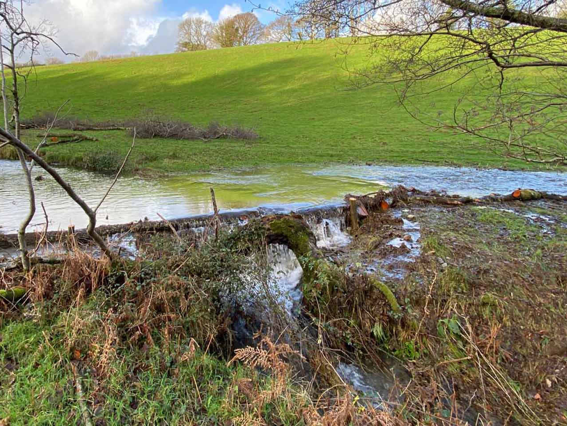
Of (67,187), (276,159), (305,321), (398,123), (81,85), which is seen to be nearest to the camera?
(67,187)

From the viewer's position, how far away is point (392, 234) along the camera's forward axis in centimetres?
824

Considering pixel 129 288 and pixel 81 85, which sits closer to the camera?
pixel 129 288

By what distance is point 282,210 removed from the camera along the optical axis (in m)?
9.08

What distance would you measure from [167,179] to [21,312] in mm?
9449

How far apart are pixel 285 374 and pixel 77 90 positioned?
47.6m

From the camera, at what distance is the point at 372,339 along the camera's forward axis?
5.04m

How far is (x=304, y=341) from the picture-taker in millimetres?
4768

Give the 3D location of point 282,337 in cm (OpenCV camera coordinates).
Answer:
(-3, 155, 482)

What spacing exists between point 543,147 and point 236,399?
5.87 m

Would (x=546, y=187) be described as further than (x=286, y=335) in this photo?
Yes

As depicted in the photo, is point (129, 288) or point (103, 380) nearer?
point (103, 380)

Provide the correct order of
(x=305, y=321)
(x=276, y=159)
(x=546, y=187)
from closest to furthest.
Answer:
(x=305, y=321), (x=546, y=187), (x=276, y=159)

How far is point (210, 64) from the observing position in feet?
165

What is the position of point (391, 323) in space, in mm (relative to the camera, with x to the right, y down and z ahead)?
(1347, 1398, 5063)

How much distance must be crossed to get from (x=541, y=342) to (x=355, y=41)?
16.4ft

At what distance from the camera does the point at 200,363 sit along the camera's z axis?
12.4ft

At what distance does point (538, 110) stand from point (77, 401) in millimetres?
6148

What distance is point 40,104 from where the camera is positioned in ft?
114

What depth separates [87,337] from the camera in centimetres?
358

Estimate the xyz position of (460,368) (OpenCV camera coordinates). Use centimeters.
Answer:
(193, 172, 451)

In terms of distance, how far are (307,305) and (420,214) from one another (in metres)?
5.29

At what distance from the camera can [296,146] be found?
68.0 feet
